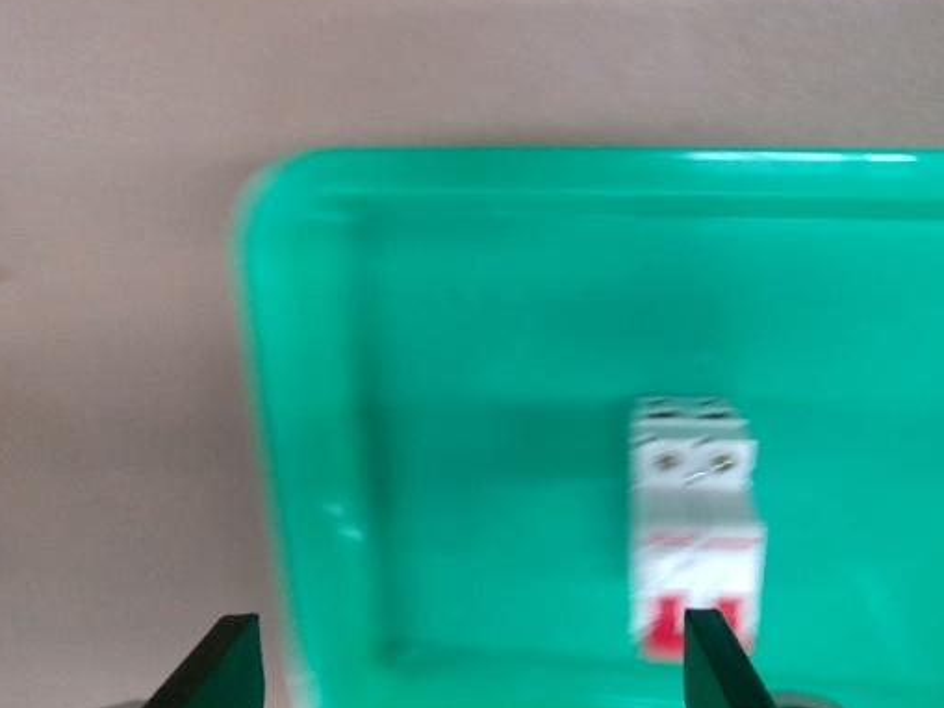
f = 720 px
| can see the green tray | YES |
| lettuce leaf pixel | not in the image |
